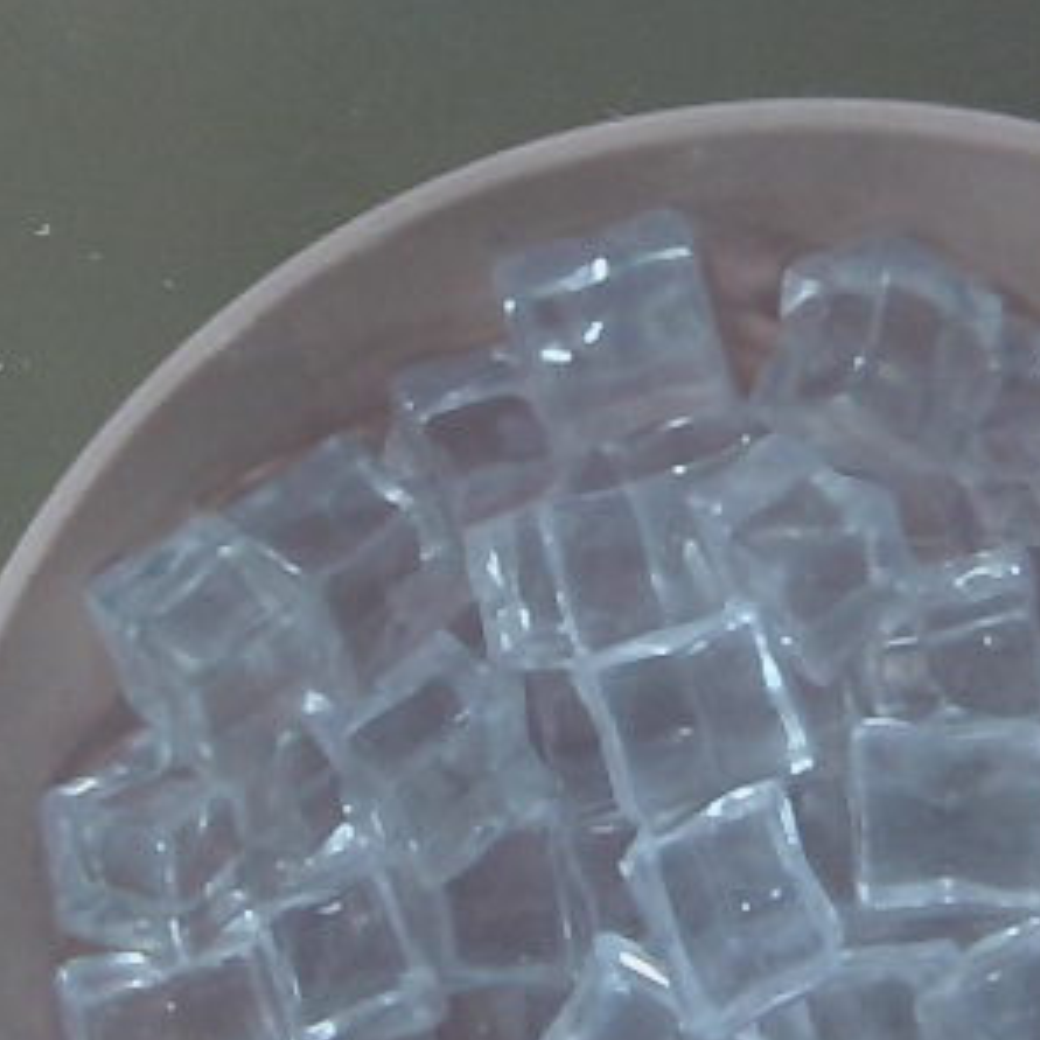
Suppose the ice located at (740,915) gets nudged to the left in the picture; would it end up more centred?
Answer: Yes
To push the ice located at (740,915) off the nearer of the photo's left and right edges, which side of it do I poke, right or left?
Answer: Left
